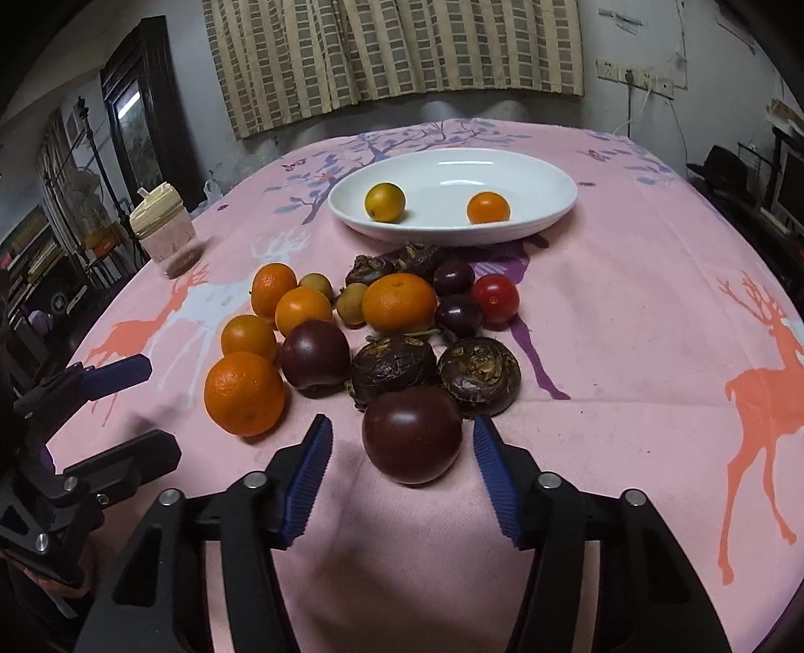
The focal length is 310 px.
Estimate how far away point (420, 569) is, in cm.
9.7
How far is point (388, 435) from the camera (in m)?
0.111
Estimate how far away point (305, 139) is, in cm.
108.5
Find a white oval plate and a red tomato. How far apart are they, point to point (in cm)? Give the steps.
White oval plate: pixel (439, 182), depth ~ 34.5 cm
Red tomato: pixel (495, 293), depth ~ 16.6 cm
Gap in the image plane ~ 17.0 cm
Depth gap = 34.5 - 16.6 = 17.9 cm
Straight-line distance = sqrt(gap in the image plane**2 + depth gap**2) = sqrt(17.0**2 + 17.9**2) = 24.7 cm
